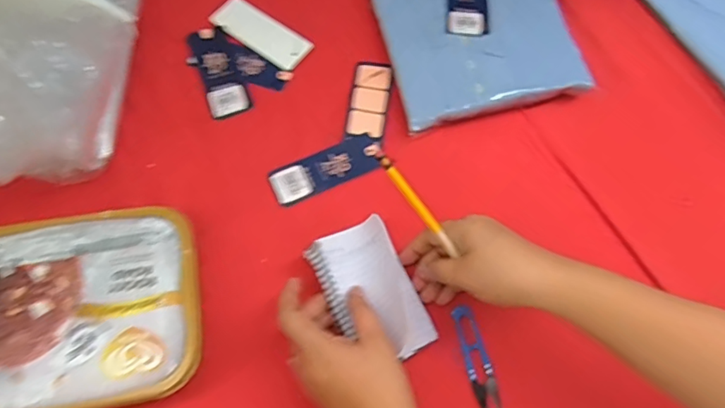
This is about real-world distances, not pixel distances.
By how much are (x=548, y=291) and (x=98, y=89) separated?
1.503 ft

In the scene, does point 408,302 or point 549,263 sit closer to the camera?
point 549,263

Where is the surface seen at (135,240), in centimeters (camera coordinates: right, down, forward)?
(-20.3, 3.3, 48.2)

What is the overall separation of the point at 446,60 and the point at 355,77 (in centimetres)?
10.6

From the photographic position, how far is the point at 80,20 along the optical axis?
0.532 metres

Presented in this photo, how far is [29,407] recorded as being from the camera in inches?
17.00

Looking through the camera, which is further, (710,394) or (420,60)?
(420,60)

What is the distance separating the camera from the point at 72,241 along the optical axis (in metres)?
0.483

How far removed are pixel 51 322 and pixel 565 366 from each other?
0.459 meters

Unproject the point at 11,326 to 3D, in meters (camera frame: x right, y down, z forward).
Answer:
(-0.293, 0.103, 0.453)

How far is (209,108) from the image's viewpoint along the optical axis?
605mm

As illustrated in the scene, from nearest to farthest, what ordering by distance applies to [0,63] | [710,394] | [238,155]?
[710,394] < [0,63] < [238,155]

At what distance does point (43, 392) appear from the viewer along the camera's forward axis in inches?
17.19

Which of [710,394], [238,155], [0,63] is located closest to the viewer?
[710,394]

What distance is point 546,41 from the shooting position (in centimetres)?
59.7

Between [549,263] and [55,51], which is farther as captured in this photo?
[55,51]

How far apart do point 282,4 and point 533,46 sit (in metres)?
0.304

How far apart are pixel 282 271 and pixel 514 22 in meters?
0.383

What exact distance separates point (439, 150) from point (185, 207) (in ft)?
0.900

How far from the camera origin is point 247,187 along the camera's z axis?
22.42 inches

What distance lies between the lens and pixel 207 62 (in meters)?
0.623

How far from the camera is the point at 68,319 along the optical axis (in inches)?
17.86

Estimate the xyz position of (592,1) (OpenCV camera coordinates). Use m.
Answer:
(0.277, -0.244, 0.641)
